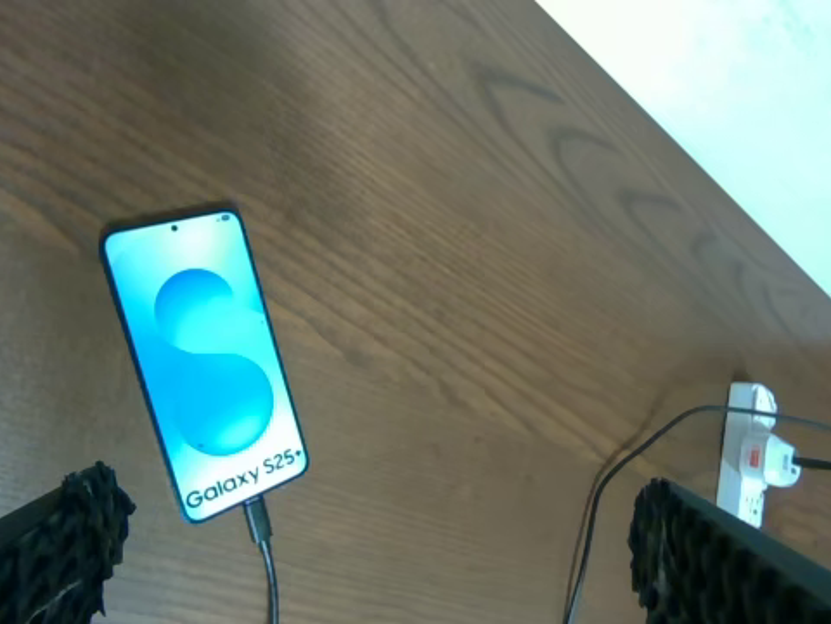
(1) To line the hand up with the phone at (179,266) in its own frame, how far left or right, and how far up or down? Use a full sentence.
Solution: Aligning the claw with the phone at (179,266) in the end effector's frame takes 10.4 cm to the left and 3.6 cm down.
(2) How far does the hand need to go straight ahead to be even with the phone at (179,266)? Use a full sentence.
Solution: For the fingertips to be even with the phone, the arm must advance 20.5 cm.
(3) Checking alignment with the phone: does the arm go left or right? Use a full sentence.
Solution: In the photo, the phone is found to the left of the gripper.
